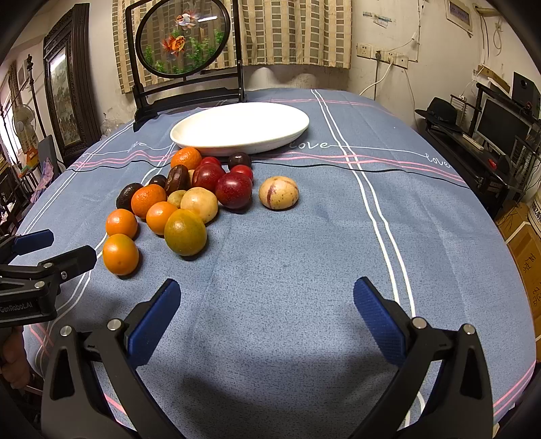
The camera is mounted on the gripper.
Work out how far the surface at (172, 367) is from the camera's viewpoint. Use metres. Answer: 0.103
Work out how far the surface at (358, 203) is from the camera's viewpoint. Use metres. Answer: 0.216
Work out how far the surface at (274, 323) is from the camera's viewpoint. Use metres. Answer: 0.130
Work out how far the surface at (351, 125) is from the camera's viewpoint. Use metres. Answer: 0.368
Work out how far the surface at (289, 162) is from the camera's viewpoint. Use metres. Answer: 0.278
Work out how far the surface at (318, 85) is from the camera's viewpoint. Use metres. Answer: 0.989
